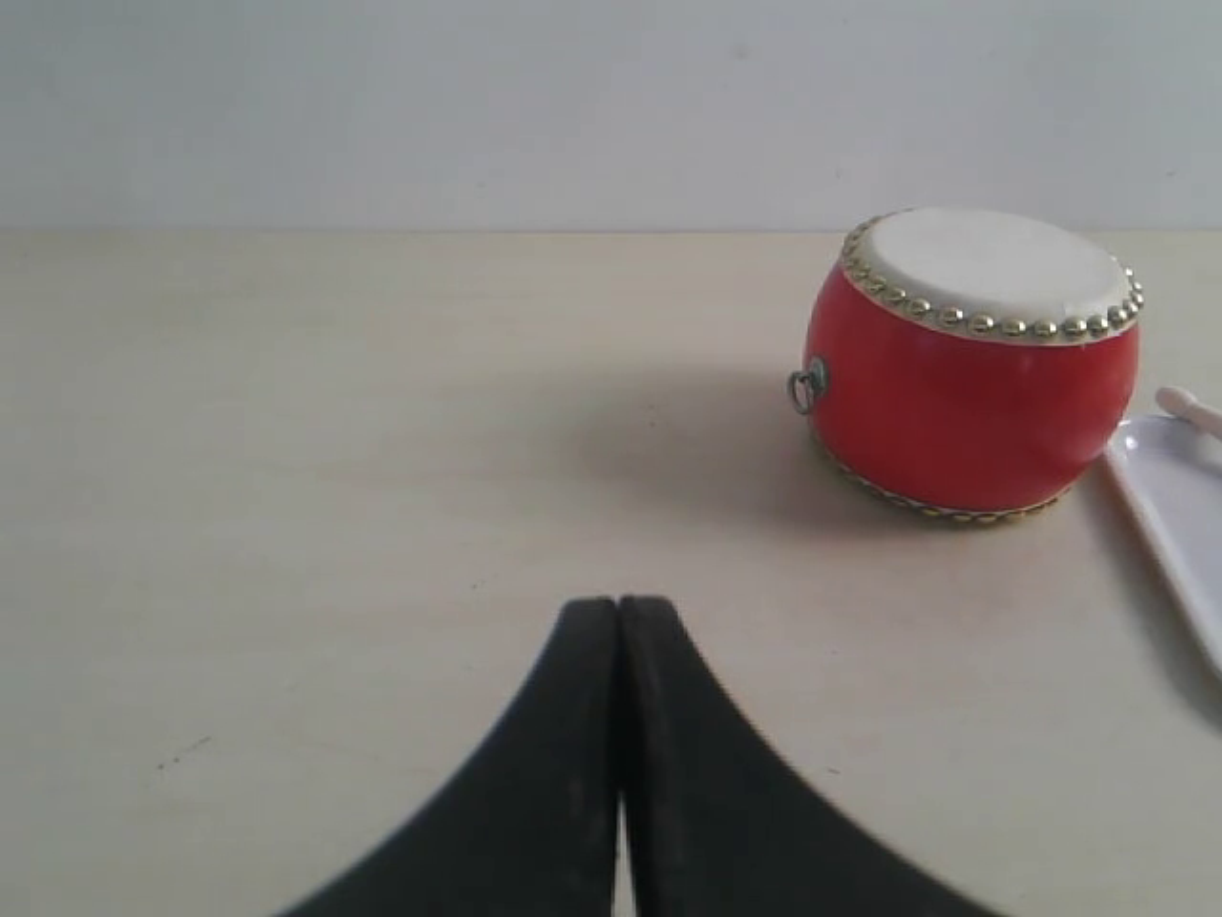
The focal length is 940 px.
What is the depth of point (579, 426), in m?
0.458
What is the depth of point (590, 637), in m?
0.103
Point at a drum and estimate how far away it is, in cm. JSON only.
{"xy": [974, 365], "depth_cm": 34.9}
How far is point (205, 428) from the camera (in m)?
0.445
